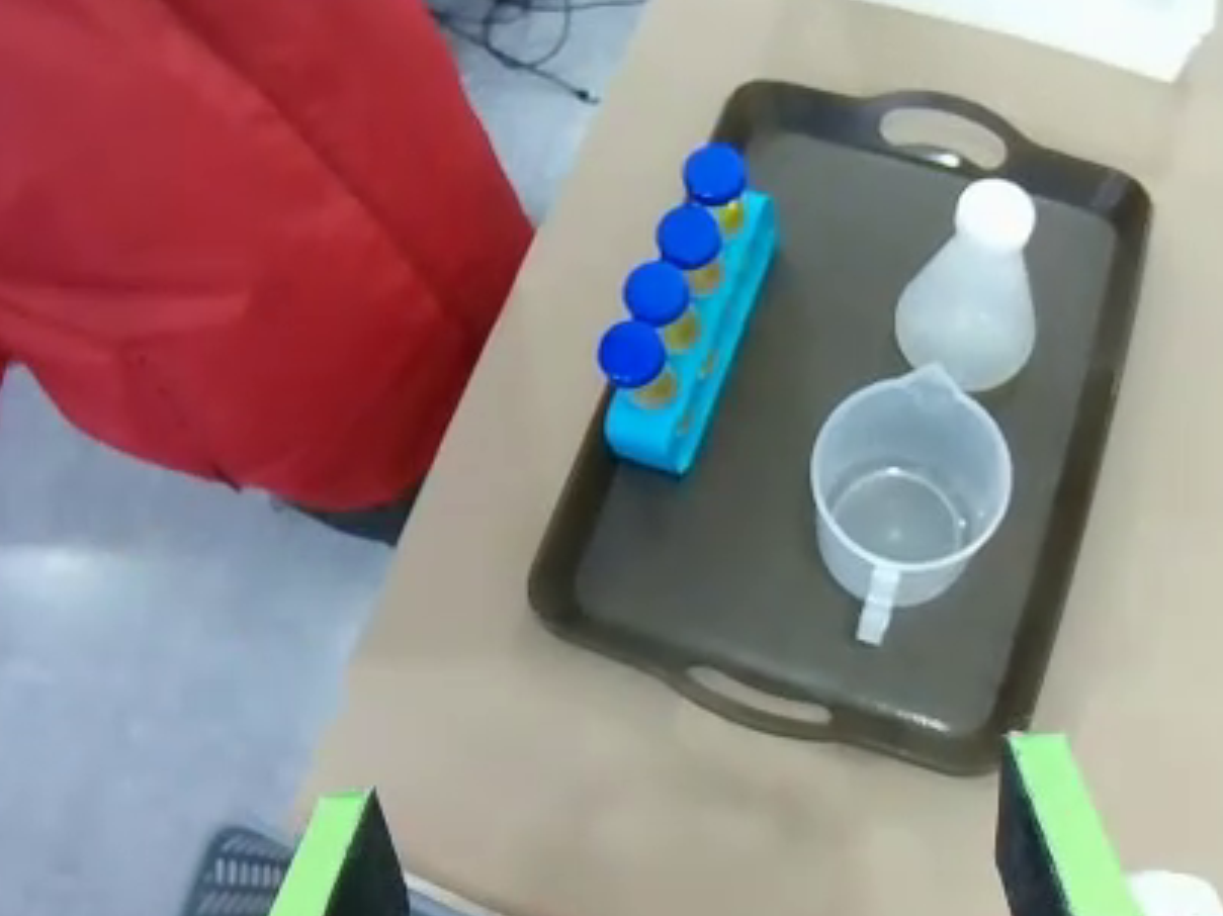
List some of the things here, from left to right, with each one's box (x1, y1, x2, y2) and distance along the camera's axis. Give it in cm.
1. dark brown tray: [528, 82, 1150, 773], 62.5 cm
2. blue tube rack: [604, 188, 780, 476], 60.0 cm
3. clear plastic container: [810, 367, 1011, 646], 62.3 cm
4. white plastic bottle: [895, 179, 1035, 391], 56.5 cm

